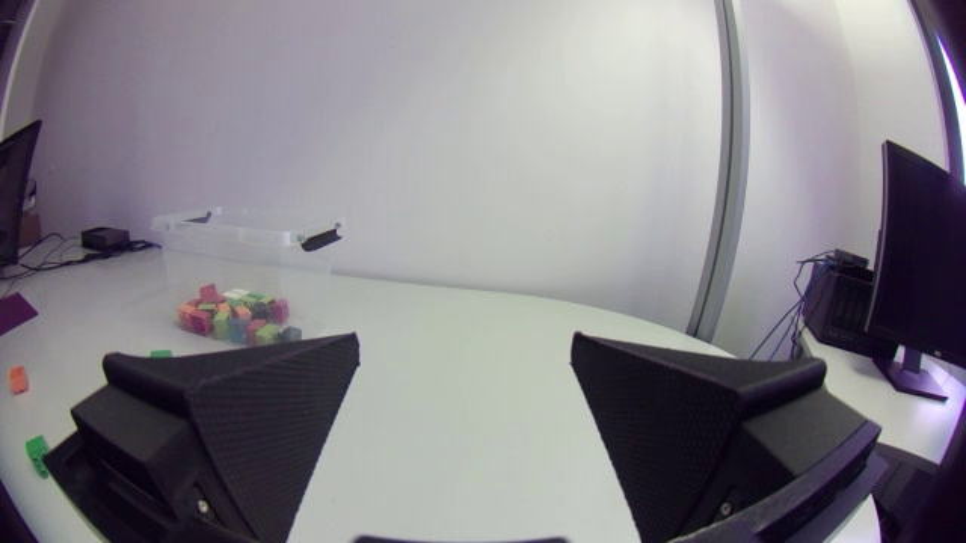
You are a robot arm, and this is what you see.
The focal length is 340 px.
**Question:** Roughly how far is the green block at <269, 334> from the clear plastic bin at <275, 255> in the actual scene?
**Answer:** 11.6 cm or so.

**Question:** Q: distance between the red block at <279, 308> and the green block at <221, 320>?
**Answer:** ~12.2 cm

